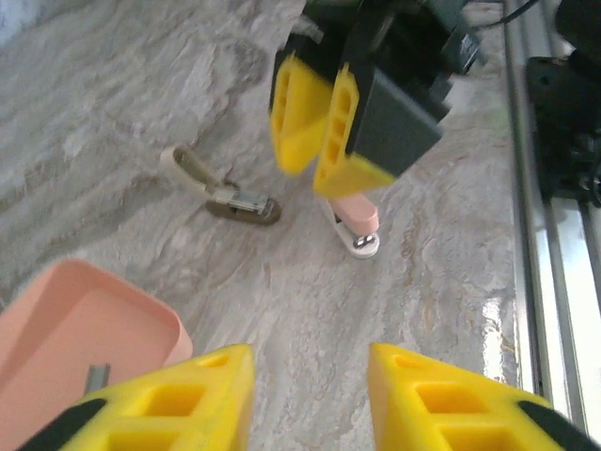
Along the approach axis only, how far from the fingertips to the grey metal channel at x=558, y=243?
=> 20.2 cm forward.
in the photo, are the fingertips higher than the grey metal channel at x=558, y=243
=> No.
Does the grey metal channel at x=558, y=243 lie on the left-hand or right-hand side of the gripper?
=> That's right.
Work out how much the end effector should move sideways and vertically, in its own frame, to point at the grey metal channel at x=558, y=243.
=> It's 20.7 cm right and 7.3 cm down.
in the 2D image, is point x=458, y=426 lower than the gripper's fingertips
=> Yes.
